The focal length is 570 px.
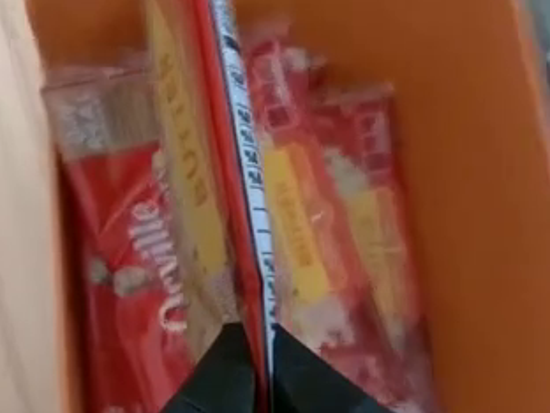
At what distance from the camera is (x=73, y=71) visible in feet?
0.73

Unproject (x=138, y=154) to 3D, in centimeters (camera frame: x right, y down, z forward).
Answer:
(-5.4, -2.0, 22.3)

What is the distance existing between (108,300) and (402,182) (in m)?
0.15

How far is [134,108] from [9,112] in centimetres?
11.0

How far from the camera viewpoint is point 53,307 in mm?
275

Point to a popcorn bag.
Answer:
(205, 138)

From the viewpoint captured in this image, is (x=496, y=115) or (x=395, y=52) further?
(x=395, y=52)

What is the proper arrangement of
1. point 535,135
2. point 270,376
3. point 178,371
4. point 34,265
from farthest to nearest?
1. point 34,265
2. point 535,135
3. point 178,371
4. point 270,376

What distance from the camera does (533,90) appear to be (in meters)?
0.24

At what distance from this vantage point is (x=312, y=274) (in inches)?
9.59

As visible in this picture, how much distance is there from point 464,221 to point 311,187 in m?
0.07

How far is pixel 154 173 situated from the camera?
0.729 ft

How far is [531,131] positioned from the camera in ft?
0.79

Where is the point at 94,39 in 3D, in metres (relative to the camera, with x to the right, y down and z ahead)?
(-0.072, -0.066, 0.224)

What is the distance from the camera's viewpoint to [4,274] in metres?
0.27

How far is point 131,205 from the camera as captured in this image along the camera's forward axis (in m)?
0.22

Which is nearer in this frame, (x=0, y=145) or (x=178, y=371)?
(x=178, y=371)
